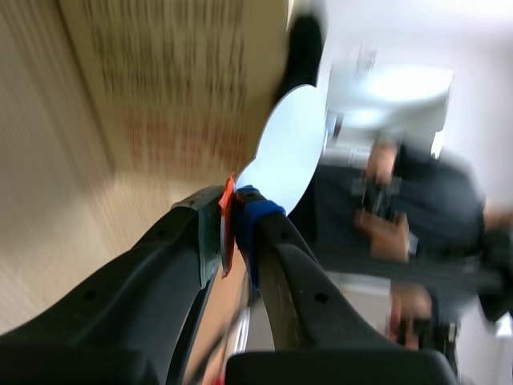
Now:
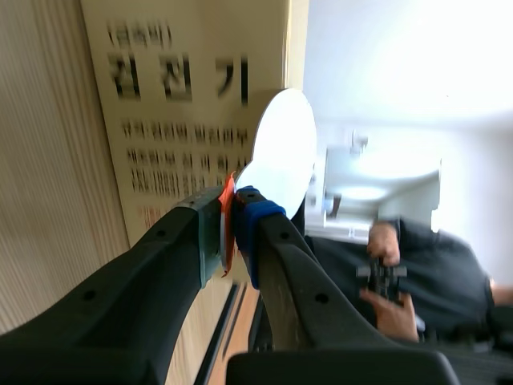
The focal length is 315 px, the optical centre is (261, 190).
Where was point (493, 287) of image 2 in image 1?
[485, 213]
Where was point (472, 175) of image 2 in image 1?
[483, 97]
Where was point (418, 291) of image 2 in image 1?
[412, 211]
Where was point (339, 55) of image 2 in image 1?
out of view
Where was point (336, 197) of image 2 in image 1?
[338, 119]
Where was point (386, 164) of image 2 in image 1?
[394, 83]
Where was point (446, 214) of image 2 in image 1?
[449, 138]
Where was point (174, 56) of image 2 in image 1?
out of view
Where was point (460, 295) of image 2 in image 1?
[454, 217]
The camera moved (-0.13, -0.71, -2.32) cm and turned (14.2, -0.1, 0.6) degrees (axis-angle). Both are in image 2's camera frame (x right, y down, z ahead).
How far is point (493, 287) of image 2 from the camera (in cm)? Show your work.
Match in image 1: (485, 213)
Lens distortion: small
With the camera's turn undone = (485, 213) rotated by (-14.2, 0.1, -0.6) degrees = (498, 292)
Disparity in x = 498 - 493 = 5 px, too small to triangulate
Depth by eye ≈ 99.6 cm
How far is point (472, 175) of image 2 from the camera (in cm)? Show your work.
Match in image 1: (483, 97)
Lens distortion: small
With the camera's turn undone = (483, 97) rotated by (-14.2, 0.1, -0.6) degrees = (474, 175)
Disparity in x = 474 - 472 = 2 px, too small to triangulate
Depth by eye ≈ 262.2 cm
